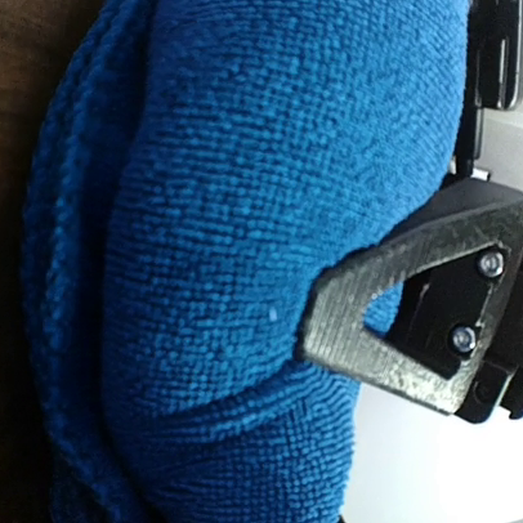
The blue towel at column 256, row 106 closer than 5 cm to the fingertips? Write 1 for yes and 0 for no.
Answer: 0
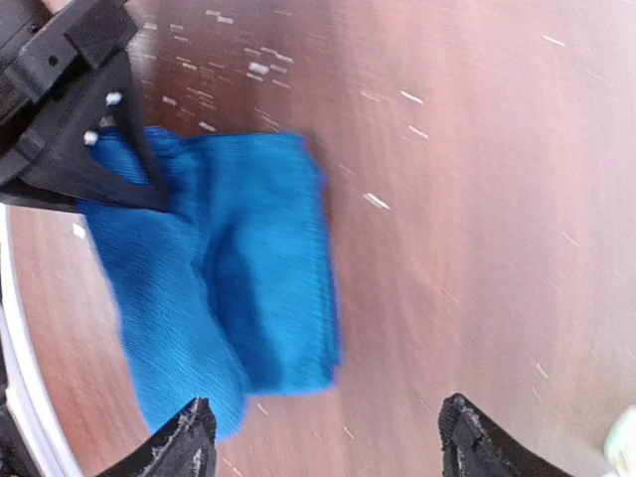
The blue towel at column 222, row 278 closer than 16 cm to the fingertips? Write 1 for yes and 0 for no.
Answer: 1
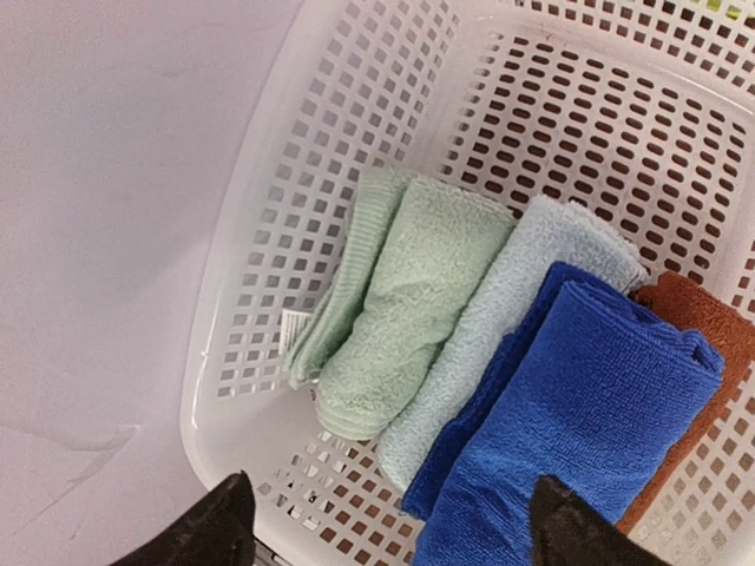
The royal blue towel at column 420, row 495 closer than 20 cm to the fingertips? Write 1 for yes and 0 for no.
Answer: 1
